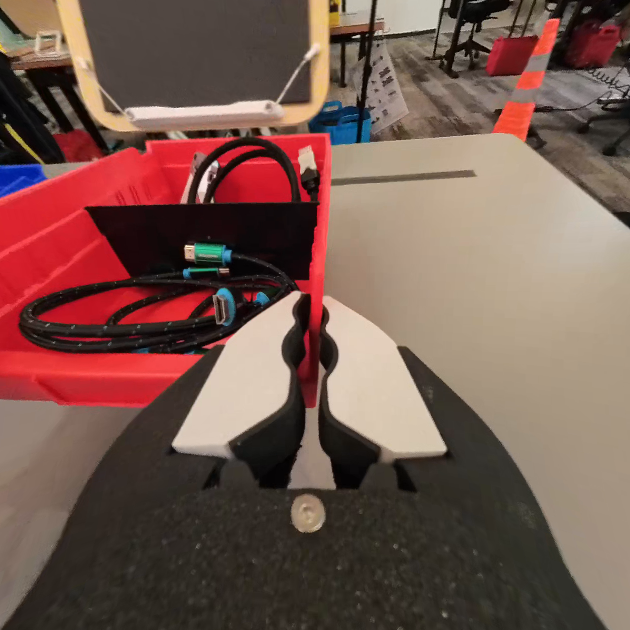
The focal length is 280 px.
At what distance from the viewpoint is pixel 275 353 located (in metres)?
0.090

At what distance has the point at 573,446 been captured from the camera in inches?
8.38

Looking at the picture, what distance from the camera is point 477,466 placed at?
0.198ft

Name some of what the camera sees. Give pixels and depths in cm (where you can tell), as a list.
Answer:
- orange cone [525, 86]: 140.8 cm
- cables [106, 330]
- switch [202, 179]: 29.1 cm
- grey table [482, 276]: 33.4 cm

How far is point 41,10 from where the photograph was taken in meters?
1.764

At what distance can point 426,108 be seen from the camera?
8.991 feet

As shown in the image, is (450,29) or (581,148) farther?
(450,29)

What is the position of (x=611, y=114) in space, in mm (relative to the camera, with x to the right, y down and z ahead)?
(2162, -1464, 2094)

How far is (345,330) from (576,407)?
25.3cm

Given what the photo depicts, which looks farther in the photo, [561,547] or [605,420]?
[605,420]

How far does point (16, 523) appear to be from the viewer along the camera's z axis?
199 mm

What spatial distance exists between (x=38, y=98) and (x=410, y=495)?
471.0 cm

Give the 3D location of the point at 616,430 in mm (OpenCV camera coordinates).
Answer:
(235, 90, 219)

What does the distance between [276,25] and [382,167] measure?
263 mm

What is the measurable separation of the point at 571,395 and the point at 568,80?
4.415 m

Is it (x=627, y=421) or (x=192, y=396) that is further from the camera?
(x=627, y=421)

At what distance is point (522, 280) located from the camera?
12.82 inches

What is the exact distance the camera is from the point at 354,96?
3.156 metres
